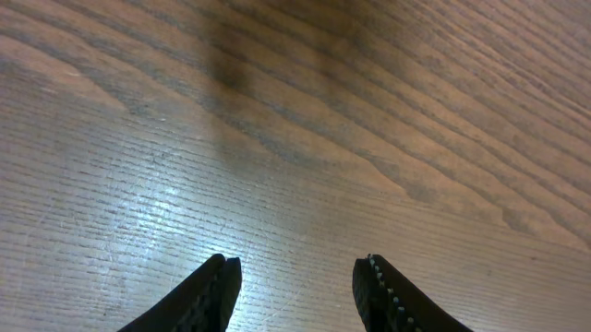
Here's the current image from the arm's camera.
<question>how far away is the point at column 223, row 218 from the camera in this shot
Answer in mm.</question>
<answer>That's 166 millimetres.</answer>
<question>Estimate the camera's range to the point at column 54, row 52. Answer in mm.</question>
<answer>That's 130 millimetres.</answer>
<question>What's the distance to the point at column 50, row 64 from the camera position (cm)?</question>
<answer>Somewhere near 13.1 centimetres.</answer>
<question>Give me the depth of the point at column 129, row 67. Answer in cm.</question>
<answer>It's roughly 13.8 centimetres from the lens.</answer>
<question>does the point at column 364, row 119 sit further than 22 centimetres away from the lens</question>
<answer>No.</answer>
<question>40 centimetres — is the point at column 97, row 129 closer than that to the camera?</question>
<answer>Yes.</answer>
